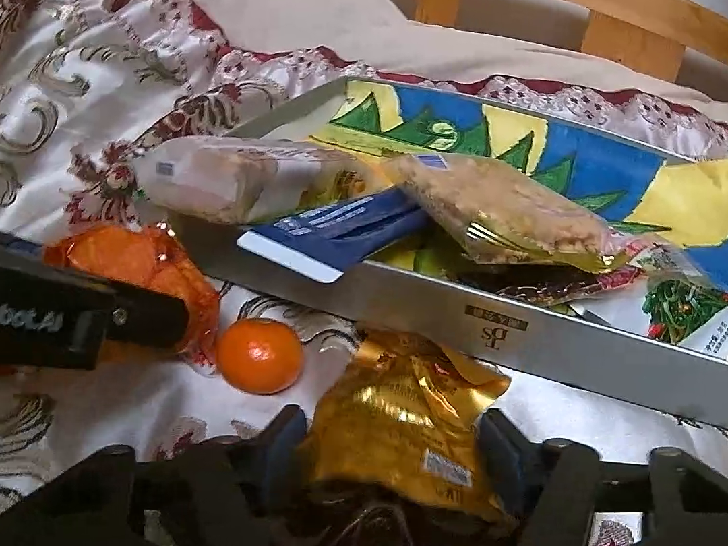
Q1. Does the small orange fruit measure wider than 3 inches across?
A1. No

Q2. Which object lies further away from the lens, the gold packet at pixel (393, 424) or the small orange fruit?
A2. small orange fruit

